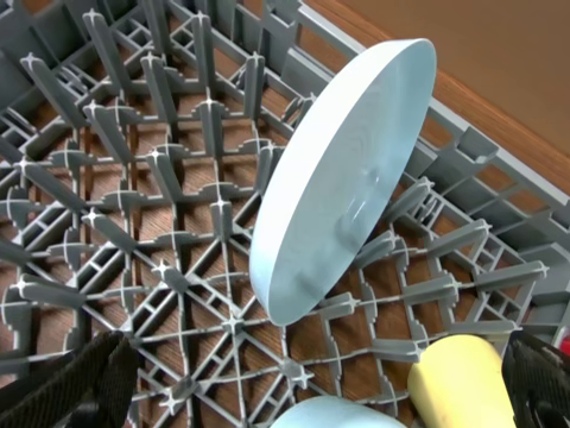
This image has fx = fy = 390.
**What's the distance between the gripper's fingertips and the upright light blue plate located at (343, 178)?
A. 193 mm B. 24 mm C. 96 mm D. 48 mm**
A.

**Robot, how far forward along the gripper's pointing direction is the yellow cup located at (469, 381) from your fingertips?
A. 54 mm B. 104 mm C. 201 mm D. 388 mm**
B.

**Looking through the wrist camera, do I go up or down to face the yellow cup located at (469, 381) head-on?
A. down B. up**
A.

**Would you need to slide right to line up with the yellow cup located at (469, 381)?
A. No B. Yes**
B.

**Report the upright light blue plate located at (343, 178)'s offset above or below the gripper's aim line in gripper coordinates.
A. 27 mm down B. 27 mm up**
A.

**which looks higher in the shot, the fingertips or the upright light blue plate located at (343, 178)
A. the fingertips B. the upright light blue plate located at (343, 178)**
B.

